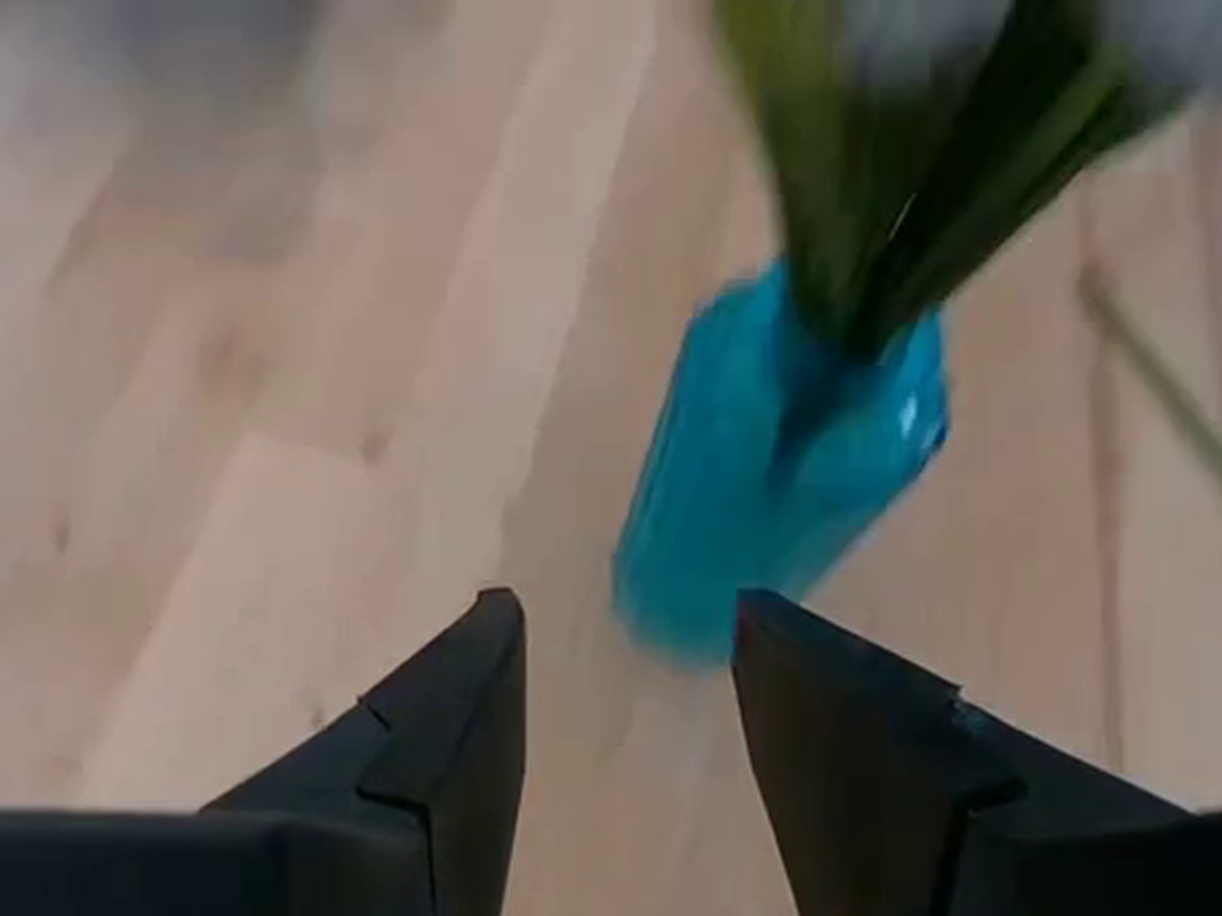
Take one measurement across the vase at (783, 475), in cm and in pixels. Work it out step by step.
Actual span ~ 5.4 cm
Edge pixels: (653, 433), (885, 508)
Apparent span = sqrt((885 - 653)**2 + (508 - 433)**2) = 244 px
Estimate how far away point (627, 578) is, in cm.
25.5
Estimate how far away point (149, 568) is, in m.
0.265
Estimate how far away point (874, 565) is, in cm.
27.9
